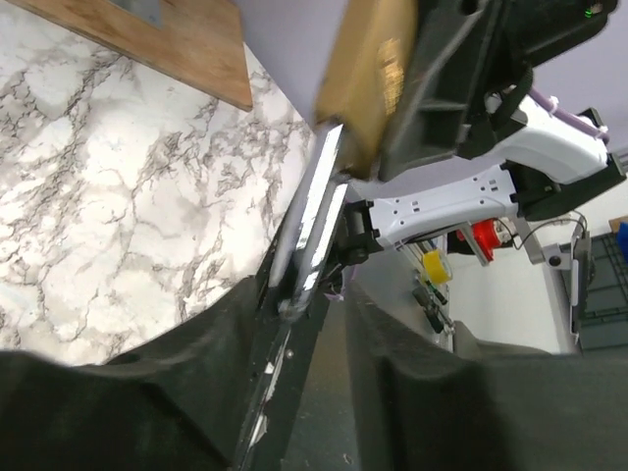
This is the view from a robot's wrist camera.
1. Determine the additional camera distance of the spot at pixel <174, 167> over the spot at pixel <561, 159>. I need it in inches. Just the number.
4.1
2. the depth at the spot at pixel <498, 182>? I need it in inches. Just the number.
20.2
3. Compute the depth of the spot at pixel <114, 105> in camera coordinates. I need it in inches. Just the number.
18.3
